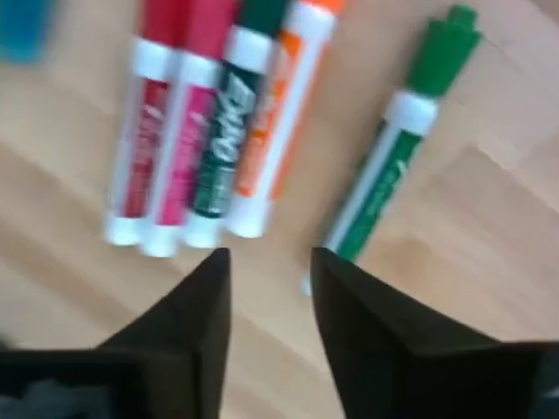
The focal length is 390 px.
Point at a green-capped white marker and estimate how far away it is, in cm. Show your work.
Pixel: (453, 37)
Edges: (382, 119), (421, 140)
Span in the image = √((421 − 382)² + (140 − 119)²) = 44 px
Physical span ≈ 1.6 cm
Distance = focal length × physical span / span in the image = 390 × 1.6 / 44 = 14.2 cm
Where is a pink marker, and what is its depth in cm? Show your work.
Pixel: (193, 85)
Edges: (167, 118), (205, 126)
Span in the image = √((205 − 167)² + (126 − 118)²) = 39 px
Physical span ≈ 1.5 cm
Distance = focal length × physical span / span in the image = 390 × 1.5 / 39 = 15.0 cm
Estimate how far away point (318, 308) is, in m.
0.105
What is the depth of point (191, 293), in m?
0.079
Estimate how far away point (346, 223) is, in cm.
16.3
